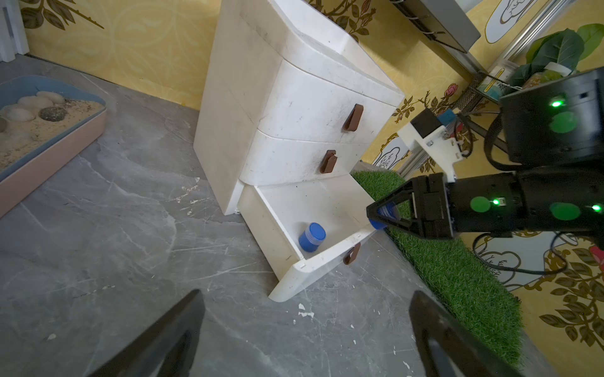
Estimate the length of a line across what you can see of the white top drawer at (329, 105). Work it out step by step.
True size ≈ 7.7 cm
Endpoints: (315, 141), (338, 85)
Size in the image = √((338 − 315)² + (141 − 85)²) = 61 px
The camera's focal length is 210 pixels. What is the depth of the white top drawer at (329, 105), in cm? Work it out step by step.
Distance from the camera = focal length × true size / size in the image = 210 × 7.7 / 61 = 26.5 cm
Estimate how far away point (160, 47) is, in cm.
42.9
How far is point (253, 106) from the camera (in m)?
0.249
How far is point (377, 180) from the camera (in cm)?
67.7
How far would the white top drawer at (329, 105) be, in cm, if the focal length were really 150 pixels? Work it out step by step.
Distance from the camera = focal length × true size / size in the image = 150 × 7.7 / 61 = 18.9 cm
